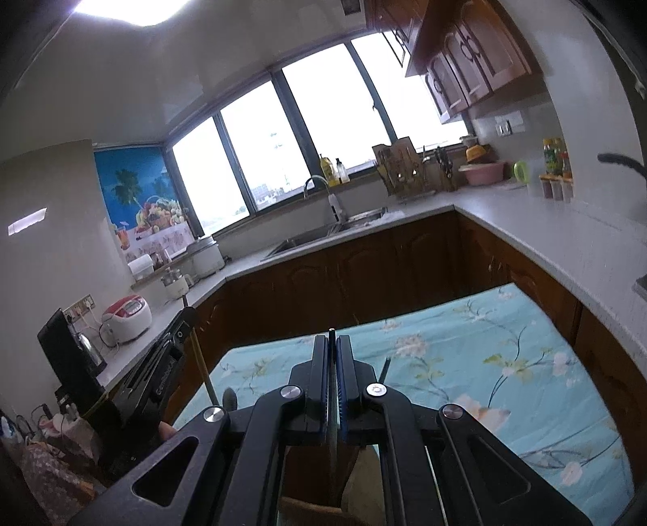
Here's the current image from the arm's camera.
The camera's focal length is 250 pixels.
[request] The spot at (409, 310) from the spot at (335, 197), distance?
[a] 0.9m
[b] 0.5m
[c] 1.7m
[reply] [a] 0.9m
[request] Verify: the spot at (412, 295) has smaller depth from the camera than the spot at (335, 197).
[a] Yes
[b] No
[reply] [a] Yes
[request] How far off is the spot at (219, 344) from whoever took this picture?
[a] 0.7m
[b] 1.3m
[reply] [b] 1.3m
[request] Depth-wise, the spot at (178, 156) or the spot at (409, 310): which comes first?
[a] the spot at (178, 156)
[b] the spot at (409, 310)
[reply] [b] the spot at (409, 310)
